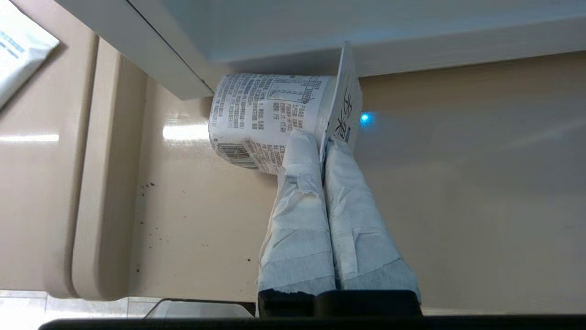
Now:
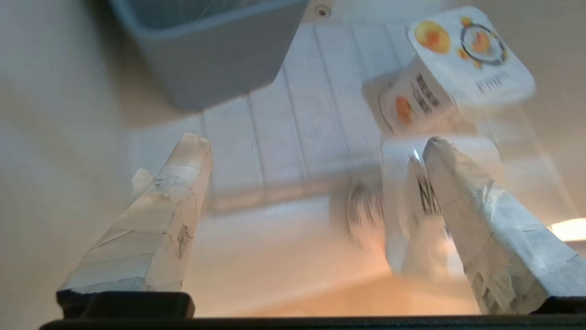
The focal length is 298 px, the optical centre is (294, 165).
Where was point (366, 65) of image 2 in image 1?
out of view
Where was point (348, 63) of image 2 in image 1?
out of view
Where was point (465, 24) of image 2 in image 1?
out of view
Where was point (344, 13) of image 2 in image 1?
out of view
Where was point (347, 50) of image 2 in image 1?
out of view
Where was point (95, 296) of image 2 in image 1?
on the gripper
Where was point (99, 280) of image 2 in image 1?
on the gripper
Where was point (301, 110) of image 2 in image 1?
out of view
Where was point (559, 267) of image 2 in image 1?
on the gripper
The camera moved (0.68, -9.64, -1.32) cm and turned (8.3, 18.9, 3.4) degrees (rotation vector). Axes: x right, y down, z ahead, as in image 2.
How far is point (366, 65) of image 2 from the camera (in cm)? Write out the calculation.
In image 1: out of view, so can't triangulate
Estimated depth: about 30.5 cm
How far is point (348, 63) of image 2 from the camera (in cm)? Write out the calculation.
In image 1: out of view, so can't triangulate
Estimated depth: about 30.2 cm
